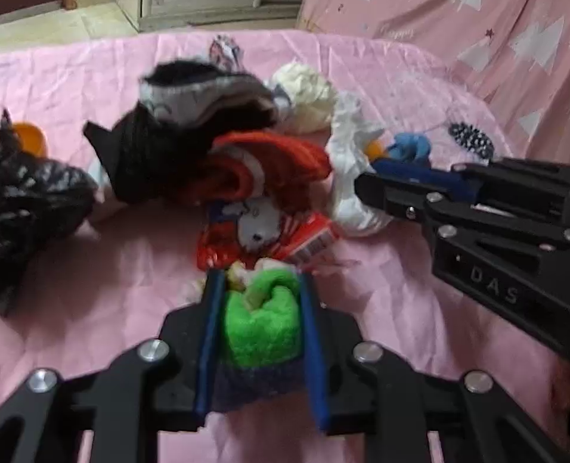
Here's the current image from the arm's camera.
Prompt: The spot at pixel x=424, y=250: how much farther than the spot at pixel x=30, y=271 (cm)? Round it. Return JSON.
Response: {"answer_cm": 6}

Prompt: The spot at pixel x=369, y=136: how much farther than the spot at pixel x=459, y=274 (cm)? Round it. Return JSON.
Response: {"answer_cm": 7}

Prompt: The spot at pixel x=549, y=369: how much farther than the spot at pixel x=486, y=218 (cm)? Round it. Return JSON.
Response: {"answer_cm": 4}

